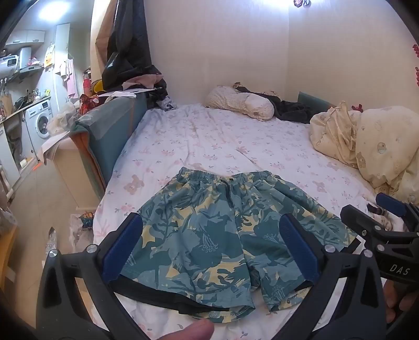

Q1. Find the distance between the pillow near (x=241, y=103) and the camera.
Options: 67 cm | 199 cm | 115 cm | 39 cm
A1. 115 cm

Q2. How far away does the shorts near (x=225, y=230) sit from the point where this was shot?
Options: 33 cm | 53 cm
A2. 33 cm

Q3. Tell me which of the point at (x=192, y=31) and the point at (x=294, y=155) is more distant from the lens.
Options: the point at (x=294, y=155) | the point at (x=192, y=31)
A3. the point at (x=192, y=31)

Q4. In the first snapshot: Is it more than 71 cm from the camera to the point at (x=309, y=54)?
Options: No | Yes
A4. Yes

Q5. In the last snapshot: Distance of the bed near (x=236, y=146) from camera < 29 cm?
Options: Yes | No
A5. No

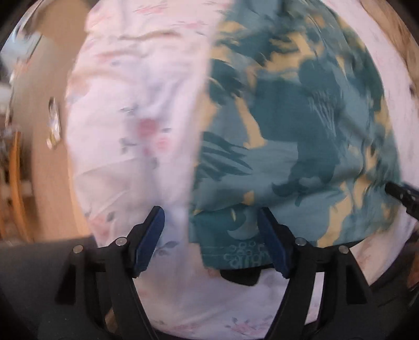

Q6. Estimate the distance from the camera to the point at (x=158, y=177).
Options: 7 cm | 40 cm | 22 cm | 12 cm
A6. 12 cm

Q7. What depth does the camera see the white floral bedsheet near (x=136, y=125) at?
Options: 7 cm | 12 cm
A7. 12 cm

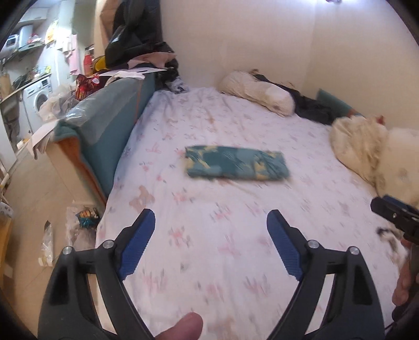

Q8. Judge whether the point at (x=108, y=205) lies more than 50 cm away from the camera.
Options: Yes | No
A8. No

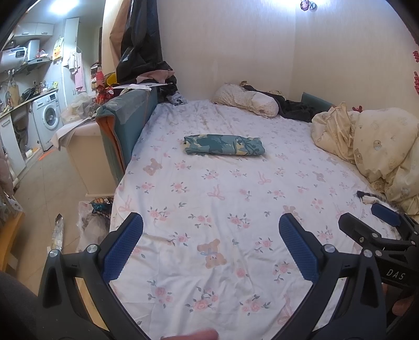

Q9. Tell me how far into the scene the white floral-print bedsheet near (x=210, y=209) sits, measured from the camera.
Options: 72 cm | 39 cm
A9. 39 cm

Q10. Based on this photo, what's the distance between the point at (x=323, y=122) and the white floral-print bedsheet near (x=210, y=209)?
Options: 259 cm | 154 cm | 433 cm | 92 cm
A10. 92 cm

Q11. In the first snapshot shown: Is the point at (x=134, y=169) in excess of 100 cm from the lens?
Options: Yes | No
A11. No

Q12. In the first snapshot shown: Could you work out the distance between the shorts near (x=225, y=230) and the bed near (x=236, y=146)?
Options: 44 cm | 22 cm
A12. 44 cm

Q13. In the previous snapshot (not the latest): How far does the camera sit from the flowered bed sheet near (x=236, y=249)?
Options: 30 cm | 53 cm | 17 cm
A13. 30 cm

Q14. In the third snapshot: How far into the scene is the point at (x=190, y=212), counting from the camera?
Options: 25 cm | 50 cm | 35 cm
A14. 35 cm

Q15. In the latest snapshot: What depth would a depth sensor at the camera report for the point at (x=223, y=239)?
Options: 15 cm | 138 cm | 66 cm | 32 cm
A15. 32 cm

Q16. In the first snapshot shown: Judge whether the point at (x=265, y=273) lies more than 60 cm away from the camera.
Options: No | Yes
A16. No

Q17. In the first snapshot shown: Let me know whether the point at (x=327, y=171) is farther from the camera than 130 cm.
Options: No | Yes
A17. No

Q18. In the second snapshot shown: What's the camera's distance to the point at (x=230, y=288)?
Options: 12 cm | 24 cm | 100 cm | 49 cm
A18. 12 cm

